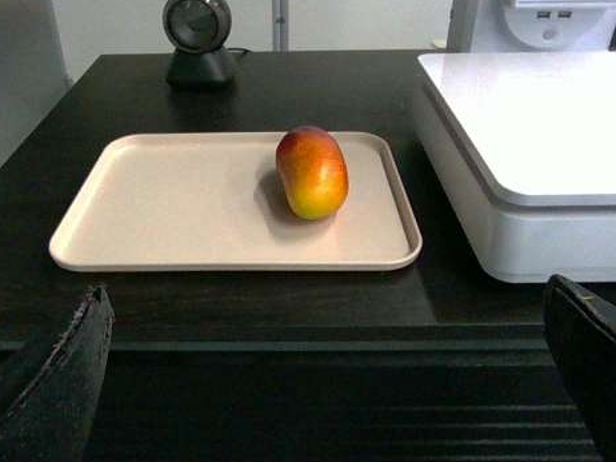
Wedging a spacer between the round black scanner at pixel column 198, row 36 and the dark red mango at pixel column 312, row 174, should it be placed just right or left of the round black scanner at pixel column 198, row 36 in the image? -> right
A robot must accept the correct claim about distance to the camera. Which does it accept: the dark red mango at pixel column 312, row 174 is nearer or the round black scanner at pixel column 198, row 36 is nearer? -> the dark red mango is nearer
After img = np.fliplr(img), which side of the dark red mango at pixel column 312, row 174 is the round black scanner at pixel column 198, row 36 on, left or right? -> right
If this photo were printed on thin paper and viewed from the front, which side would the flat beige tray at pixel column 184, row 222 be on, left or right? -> left
